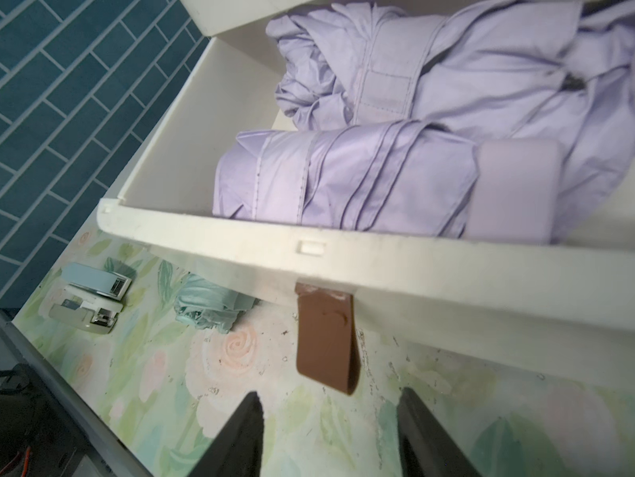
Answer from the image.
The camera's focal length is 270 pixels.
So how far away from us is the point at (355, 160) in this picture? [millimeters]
I'd say 106mm.
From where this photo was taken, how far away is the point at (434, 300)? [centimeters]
The point at (434, 300) sits about 6.3cm away.
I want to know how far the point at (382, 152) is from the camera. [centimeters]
It's roughly 10.1cm from the lens.
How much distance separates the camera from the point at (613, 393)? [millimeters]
Depth: 136mm.
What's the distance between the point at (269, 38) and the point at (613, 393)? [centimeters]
That's roughly 27.3cm.
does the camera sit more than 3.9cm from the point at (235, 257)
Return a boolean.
True
